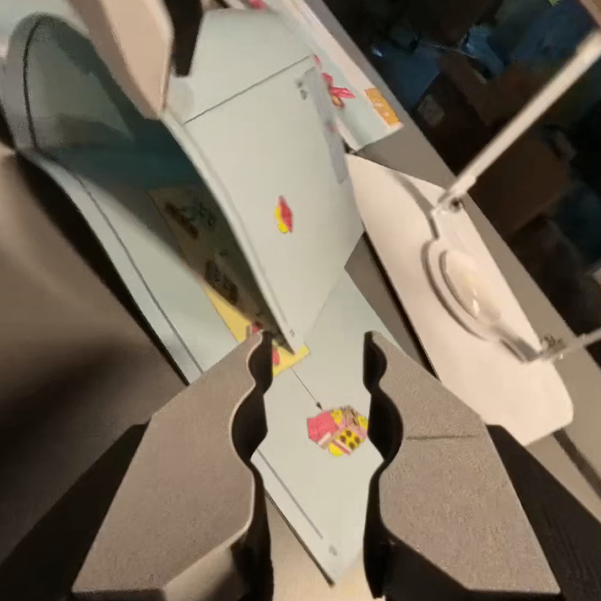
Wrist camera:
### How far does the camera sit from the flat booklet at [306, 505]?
15.3 centimeters

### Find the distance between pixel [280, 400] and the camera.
17.6 centimeters

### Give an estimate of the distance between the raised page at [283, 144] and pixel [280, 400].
11.2 centimeters

